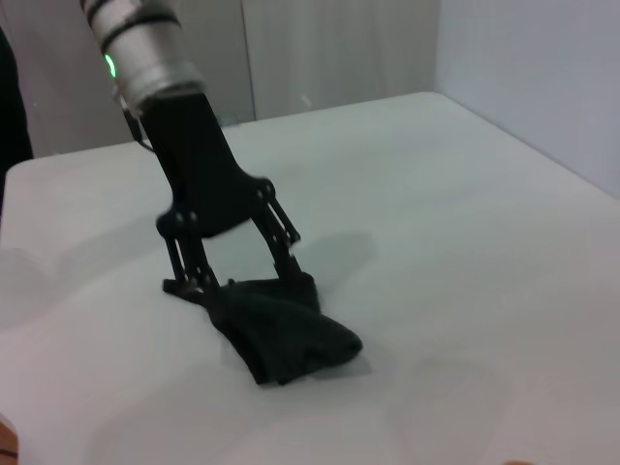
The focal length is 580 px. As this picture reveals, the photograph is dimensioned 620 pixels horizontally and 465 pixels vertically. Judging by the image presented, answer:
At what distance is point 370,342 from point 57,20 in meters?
1.729

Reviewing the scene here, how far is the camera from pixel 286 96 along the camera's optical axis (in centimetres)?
180.9

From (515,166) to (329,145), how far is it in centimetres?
22.4

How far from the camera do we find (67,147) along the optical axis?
2025mm

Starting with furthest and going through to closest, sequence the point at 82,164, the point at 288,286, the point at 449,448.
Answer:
1. the point at 82,164
2. the point at 288,286
3. the point at 449,448

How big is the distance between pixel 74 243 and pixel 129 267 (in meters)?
0.073

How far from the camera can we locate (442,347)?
0.445m

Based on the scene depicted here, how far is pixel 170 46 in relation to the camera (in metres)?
0.366

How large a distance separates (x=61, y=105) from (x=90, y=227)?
1.531 metres

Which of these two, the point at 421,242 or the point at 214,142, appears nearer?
the point at 214,142

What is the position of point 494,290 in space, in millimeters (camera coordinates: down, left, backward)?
(47, -151, -500)

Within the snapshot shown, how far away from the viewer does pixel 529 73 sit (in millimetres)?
698

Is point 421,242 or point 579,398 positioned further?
point 421,242

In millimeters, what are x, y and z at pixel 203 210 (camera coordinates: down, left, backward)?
(-15, 72, -373)

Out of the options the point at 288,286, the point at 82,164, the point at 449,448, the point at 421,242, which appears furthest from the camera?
the point at 82,164

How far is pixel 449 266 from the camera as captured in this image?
527mm

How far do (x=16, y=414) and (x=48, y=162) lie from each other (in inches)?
15.33

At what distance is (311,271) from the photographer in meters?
0.524

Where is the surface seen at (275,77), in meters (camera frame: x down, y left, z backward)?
(-0.496, 0.130, -1.862)

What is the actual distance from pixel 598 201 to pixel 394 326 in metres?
0.295

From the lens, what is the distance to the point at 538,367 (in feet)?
1.398

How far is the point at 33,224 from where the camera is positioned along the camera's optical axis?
594 mm
